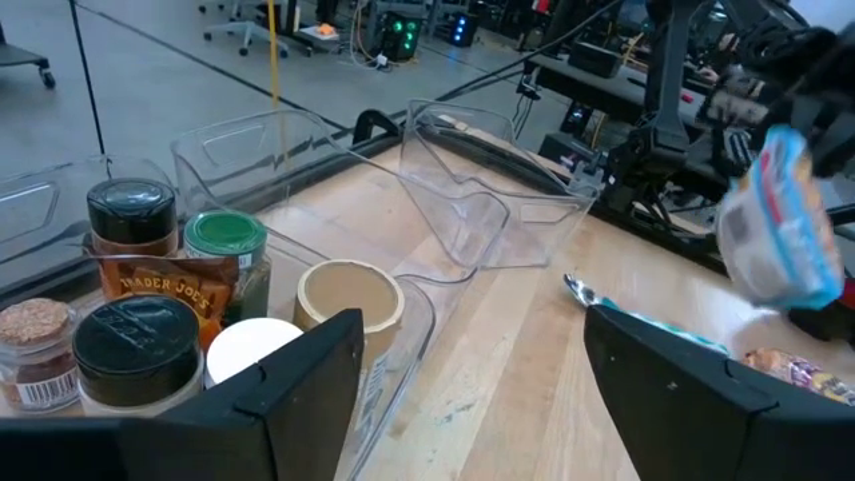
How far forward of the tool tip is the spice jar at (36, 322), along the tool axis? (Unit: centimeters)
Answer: 10.4
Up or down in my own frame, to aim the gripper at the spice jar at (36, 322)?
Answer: down
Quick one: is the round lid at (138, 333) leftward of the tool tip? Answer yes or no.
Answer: yes
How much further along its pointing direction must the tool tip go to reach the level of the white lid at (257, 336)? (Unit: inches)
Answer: 2.9
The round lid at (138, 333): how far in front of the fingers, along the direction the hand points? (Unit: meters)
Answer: 0.058
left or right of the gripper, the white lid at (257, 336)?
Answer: left
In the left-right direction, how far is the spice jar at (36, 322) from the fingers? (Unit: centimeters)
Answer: 22.1 left
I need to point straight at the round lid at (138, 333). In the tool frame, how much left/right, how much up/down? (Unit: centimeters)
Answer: 13.2 left, 4.0 down
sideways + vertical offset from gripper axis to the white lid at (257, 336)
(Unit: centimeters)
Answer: 9.0 left, 5.1 down
